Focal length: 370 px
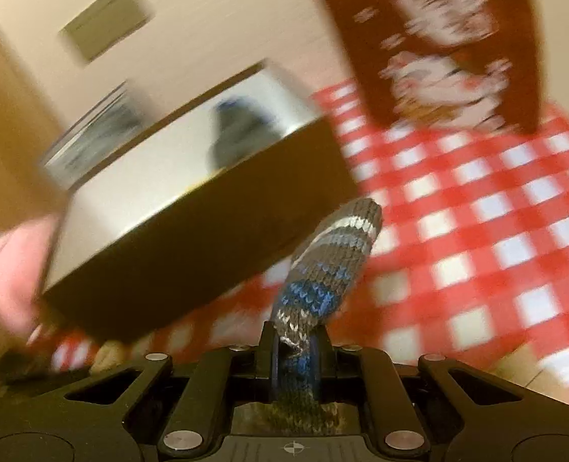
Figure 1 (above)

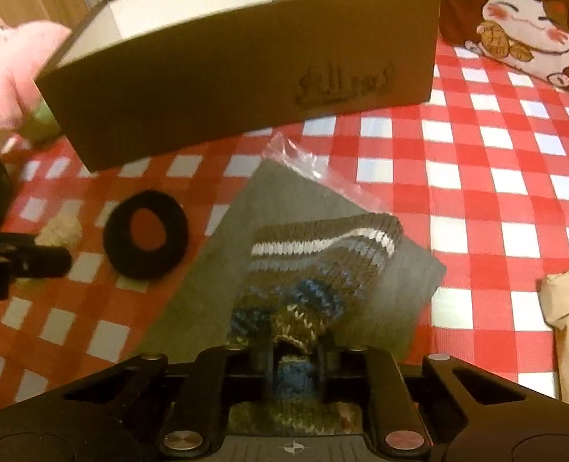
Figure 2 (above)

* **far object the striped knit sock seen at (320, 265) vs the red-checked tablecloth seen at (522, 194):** The red-checked tablecloth
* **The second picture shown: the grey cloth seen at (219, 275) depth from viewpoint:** 8.7 inches
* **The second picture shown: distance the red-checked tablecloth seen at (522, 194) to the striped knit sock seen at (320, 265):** 8.0 inches
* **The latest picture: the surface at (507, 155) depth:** 10.8 inches
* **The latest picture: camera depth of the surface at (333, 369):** 3.7 inches
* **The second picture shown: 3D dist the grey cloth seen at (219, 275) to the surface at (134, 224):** 4.3 inches
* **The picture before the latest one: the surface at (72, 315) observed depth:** 13.6 inches
